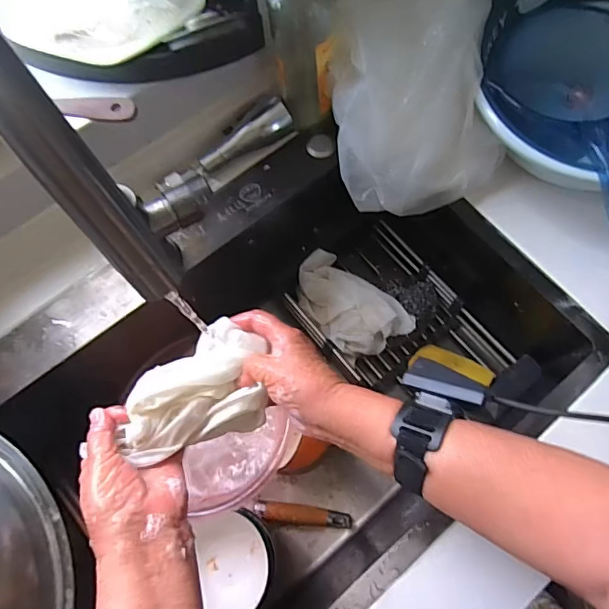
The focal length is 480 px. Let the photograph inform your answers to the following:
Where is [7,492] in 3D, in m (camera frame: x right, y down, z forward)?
(-0.263, 0.167, 0.448)

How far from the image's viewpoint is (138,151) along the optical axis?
55.3cm

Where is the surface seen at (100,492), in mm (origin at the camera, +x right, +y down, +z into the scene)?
(-140, 130, 344)

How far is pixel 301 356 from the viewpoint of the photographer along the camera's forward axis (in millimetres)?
384

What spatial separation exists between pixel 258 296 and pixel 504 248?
330 mm

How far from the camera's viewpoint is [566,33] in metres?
0.515

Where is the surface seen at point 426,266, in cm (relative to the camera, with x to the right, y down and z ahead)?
(16.9, -5.3, 65.2)

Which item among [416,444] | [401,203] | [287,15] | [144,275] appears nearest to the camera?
[144,275]

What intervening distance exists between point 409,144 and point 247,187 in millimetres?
197

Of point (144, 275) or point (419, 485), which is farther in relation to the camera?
point (419, 485)

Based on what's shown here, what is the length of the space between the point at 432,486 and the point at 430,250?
1.329 ft

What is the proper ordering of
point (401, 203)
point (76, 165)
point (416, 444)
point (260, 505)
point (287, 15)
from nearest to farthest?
point (76, 165) < point (416, 444) < point (287, 15) < point (401, 203) < point (260, 505)

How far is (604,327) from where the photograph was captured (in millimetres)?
483

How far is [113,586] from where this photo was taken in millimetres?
314

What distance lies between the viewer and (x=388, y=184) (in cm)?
51.7

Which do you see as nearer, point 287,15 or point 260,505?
point 287,15

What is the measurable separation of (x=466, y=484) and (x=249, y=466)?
363 mm

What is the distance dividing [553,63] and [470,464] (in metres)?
0.483

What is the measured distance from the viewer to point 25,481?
0.454 m

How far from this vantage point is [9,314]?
0.539m

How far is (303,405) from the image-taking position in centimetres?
36.4

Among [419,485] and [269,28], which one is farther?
[269,28]

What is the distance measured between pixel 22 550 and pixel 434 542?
36.5 centimetres
